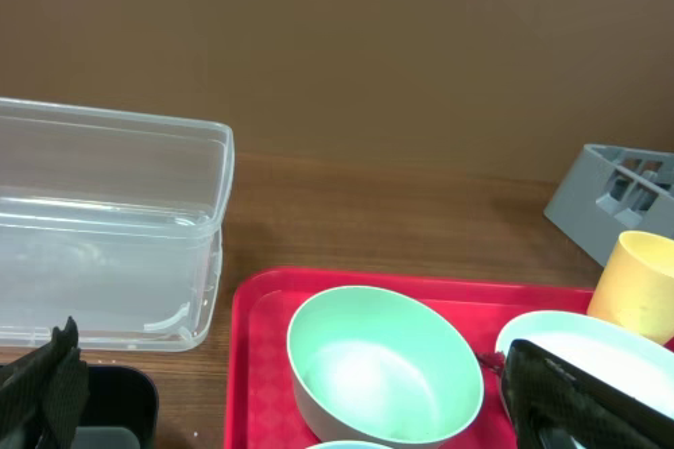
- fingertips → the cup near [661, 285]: 37.1 cm.
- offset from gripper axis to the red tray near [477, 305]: Right 16.6 cm, down 18.1 cm.
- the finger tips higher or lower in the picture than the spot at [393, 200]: Lower.
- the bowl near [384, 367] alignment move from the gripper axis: Right 6.5 cm, down 16.9 cm.
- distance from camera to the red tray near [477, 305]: 39.5 cm.
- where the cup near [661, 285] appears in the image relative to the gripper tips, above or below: Above.
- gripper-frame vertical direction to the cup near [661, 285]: Down.
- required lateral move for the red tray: Right.
